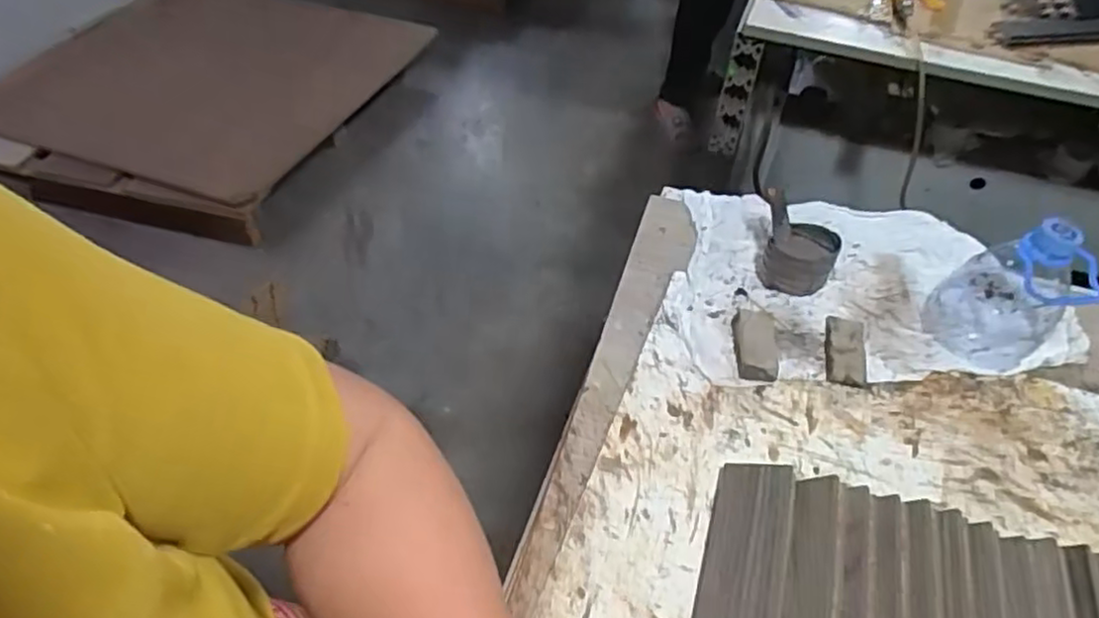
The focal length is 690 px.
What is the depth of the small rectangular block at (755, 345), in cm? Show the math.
Edges: (752, 309), (759, 381)
Actual span ≈ 6.4 cm
Apparent span = √((759 - 752)² + (381 - 309)²) = 72 px
Depth = focal length × actual span / apparent span = 690 × 6.4 / 72 = 61.3 cm
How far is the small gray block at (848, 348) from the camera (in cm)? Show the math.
Edges: (843, 318), (846, 385)
Actual span ≈ 6.0 cm
Apparent span = √((846 - 843)² + (385 - 318)²) = 67 px
Depth = focal length × actual span / apparent span = 690 × 6.0 / 67 = 61.8 cm
